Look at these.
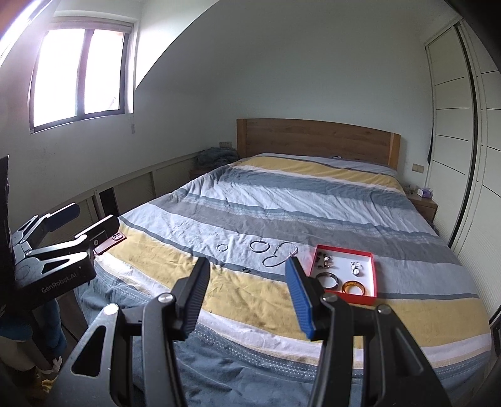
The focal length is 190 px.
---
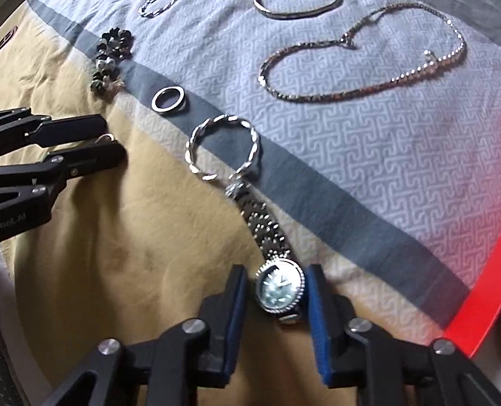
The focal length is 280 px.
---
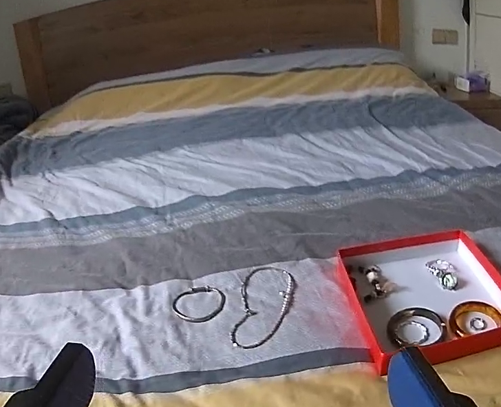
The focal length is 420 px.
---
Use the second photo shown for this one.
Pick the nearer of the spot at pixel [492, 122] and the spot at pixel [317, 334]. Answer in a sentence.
Looking at the spot at pixel [492, 122] and the spot at pixel [317, 334], what sits nearer the lens is the spot at pixel [317, 334].
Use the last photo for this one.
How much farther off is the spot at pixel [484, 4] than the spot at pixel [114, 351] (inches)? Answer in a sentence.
The extra depth of the spot at pixel [484, 4] over the spot at pixel [114, 351] is 53.9 inches.
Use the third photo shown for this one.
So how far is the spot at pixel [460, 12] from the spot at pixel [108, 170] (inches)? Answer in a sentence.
From the spot at pixel [460, 12] to the spot at pixel [108, 170] it is 81.6 inches.
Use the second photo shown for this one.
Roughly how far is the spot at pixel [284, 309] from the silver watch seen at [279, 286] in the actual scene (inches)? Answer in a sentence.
In the real scene, the spot at pixel [284, 309] and the silver watch seen at [279, 286] are separated by 0.4 inches, point to point.
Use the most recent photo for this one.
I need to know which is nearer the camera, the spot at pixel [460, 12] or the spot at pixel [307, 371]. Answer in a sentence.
When the spot at pixel [460, 12] and the spot at pixel [307, 371] are compared by distance to the camera, the closer is the spot at pixel [307, 371].
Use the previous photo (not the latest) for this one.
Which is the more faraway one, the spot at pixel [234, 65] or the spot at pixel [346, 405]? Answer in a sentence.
When the spot at pixel [234, 65] and the spot at pixel [346, 405] are compared by camera distance, the farther is the spot at pixel [234, 65].
